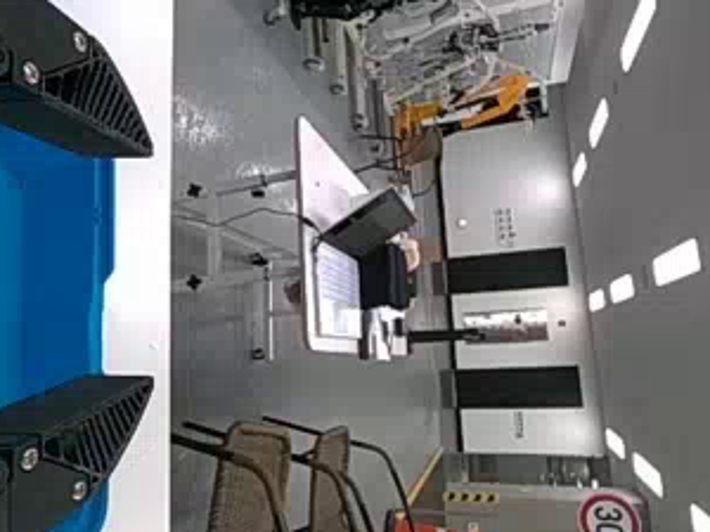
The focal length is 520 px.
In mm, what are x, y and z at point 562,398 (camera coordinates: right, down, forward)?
(3165, 2039, 8065)

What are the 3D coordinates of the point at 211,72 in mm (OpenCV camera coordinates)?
(-642, -869, 2252)

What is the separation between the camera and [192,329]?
1.910 meters

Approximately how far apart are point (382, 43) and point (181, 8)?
3526mm

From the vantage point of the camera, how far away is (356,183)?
1.766 m

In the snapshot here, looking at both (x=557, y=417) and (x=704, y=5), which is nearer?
(x=704, y=5)

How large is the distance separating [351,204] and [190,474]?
1.124 metres

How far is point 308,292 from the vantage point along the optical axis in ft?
3.970

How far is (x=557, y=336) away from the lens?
26.460ft

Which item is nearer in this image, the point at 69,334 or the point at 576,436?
the point at 69,334

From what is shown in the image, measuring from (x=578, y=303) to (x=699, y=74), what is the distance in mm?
4430

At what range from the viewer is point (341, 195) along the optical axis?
1.581m

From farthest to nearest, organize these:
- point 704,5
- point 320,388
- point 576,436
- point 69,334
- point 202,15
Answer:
point 576,436 → point 704,5 → point 320,388 → point 202,15 → point 69,334

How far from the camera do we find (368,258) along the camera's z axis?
1.617m

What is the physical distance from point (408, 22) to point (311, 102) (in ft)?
7.518

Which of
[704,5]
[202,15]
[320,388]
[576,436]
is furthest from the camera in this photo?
[576,436]

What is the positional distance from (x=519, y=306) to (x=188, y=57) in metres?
6.952

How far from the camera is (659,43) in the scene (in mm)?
4691

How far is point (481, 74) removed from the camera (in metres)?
5.108

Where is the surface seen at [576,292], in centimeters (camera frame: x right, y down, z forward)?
(331.2, 39.1, 790.4)

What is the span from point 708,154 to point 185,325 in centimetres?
408.6

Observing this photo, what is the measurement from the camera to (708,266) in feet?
13.658

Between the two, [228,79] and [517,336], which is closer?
[228,79]
